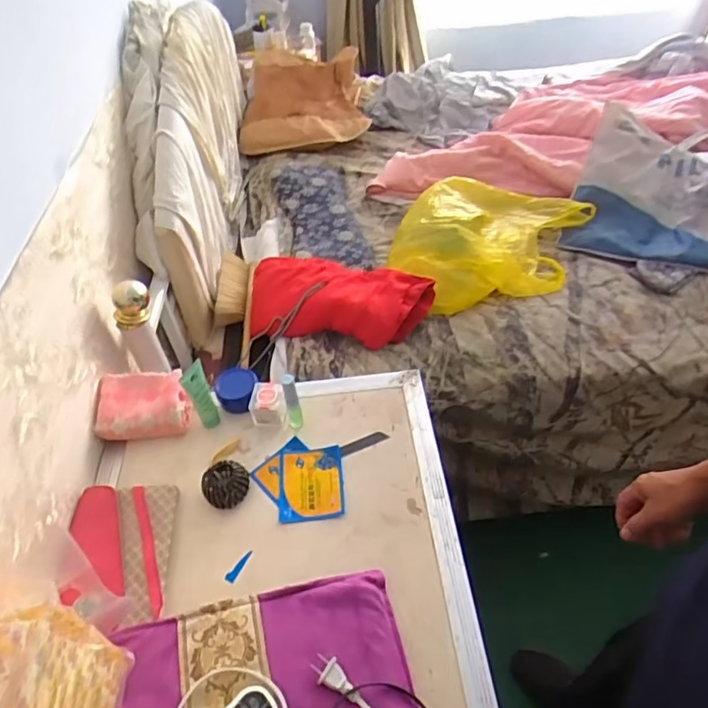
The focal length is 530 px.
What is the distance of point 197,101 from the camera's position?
120.1cm

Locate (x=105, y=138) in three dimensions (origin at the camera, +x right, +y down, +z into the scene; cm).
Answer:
(-46.6, -40.4, 100.0)

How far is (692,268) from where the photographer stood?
117.9 cm

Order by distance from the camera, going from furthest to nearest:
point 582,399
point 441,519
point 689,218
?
point 689,218, point 582,399, point 441,519

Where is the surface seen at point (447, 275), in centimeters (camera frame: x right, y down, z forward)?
(20.2, -16.9, 115.4)

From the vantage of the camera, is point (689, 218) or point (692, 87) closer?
point (689, 218)

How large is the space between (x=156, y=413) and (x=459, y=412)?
0.594 m

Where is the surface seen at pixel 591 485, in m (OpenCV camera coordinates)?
(0.634, 0.350, 1.425)

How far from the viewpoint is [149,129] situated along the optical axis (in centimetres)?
111.9

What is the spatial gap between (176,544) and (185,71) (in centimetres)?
101.4

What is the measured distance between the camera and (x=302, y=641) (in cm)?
58.0

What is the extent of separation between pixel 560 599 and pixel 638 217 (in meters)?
1.047

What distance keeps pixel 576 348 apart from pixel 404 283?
388mm

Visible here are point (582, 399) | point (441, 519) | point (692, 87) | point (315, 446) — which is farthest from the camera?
point (692, 87)

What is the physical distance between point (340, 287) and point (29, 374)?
58.4 cm

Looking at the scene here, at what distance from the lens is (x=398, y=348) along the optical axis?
3.585 ft

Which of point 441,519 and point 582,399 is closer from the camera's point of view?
point 441,519

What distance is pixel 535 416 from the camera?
1.139 meters

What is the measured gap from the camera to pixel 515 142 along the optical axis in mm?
1561

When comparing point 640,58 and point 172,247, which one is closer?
point 172,247

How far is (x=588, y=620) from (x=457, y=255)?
107.8cm

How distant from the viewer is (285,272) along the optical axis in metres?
1.133

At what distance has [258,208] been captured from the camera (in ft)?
4.948
